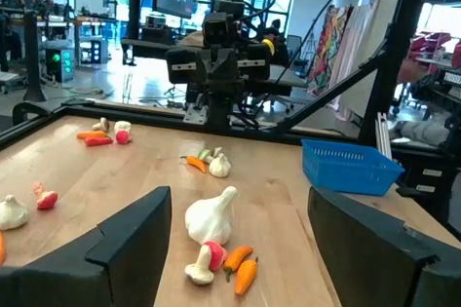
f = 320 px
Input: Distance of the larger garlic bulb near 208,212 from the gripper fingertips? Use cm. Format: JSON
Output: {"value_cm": 25.2}
